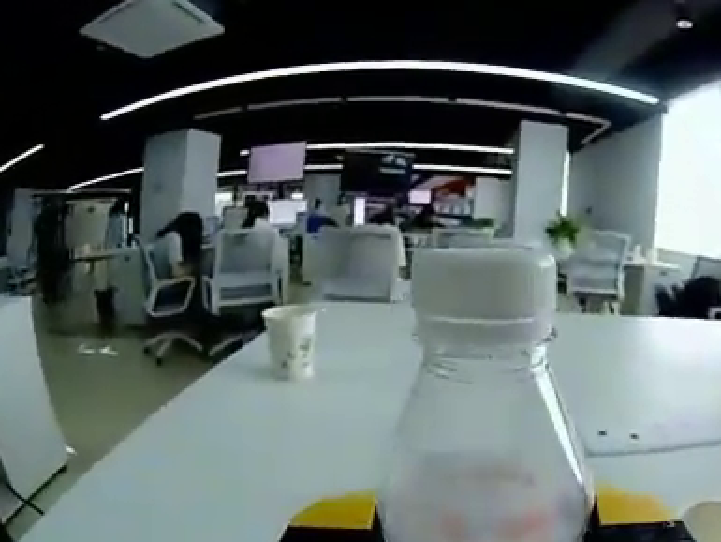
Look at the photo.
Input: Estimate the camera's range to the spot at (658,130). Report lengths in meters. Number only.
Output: 3.46
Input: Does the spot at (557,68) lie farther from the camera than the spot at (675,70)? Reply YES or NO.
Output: YES
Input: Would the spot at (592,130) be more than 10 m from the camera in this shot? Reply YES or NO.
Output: NO
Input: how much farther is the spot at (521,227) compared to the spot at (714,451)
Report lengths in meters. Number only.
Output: 5.10
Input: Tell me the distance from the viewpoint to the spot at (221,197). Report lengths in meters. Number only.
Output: 6.11
